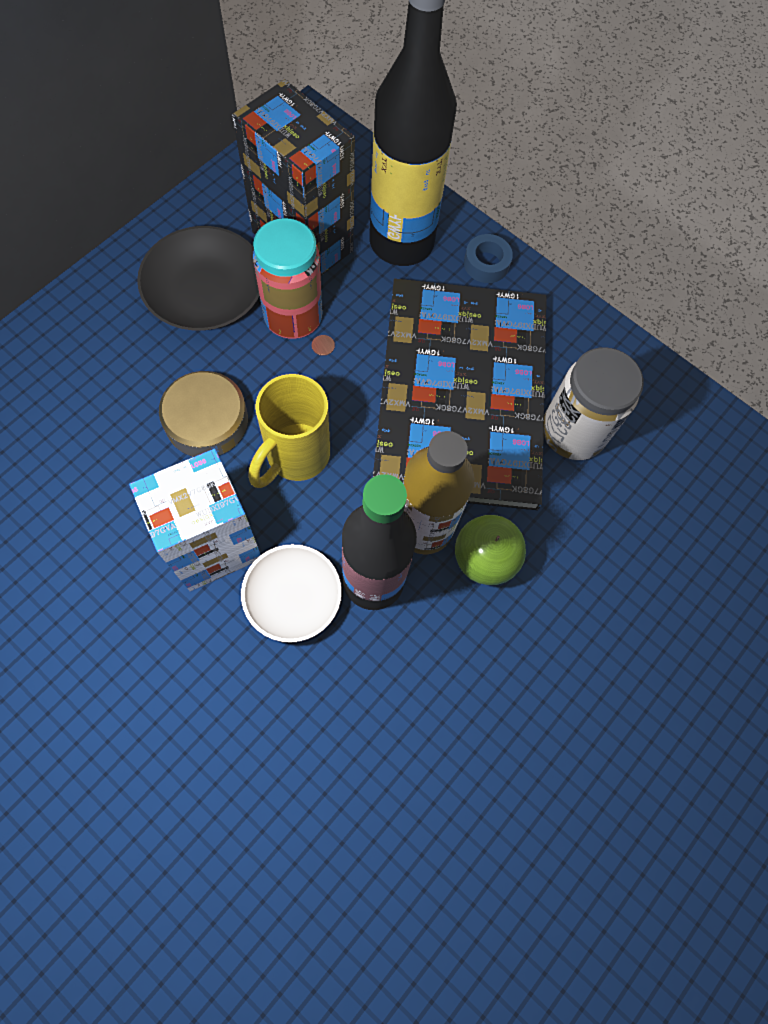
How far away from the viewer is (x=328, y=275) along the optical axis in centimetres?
84.6

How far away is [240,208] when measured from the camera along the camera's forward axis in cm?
87.2

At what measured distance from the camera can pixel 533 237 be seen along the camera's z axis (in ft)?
6.440

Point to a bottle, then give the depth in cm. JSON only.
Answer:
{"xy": [378, 545], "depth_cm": 56.2}

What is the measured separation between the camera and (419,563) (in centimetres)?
73.7

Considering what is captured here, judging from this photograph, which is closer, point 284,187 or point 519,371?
point 284,187

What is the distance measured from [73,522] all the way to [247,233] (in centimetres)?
38.3

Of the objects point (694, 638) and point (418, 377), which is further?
point (418, 377)

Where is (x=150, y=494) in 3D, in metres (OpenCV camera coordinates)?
(-0.190, -0.014, 0.608)

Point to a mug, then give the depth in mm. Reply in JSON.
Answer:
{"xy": [291, 415], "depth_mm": 757}

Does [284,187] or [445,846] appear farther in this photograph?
[284,187]

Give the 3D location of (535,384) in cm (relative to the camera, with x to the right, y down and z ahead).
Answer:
(16.0, -13.5, 79.0)

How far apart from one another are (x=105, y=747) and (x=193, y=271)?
19.99 inches

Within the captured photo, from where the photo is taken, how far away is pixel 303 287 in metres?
0.733

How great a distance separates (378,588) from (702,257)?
68.36 inches

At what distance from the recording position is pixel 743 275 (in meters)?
1.953

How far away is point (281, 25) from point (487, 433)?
198.4cm

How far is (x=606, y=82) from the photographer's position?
2163 millimetres

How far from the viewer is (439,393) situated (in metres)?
0.781
